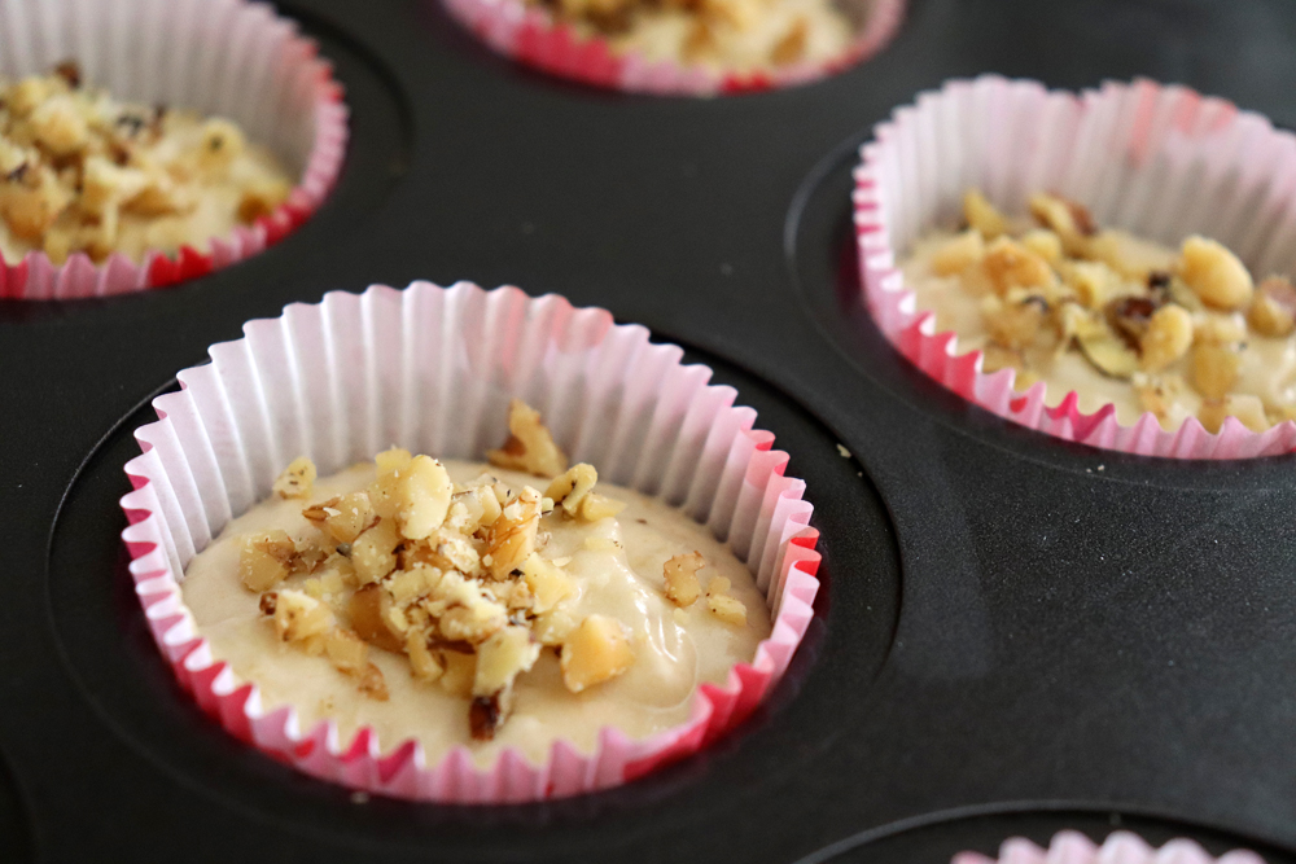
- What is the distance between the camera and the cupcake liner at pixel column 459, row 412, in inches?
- 8 inches
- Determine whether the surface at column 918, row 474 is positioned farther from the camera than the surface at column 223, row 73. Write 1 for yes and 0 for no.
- 0
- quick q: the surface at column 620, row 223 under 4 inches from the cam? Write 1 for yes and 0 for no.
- 0
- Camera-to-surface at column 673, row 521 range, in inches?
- 8 inches
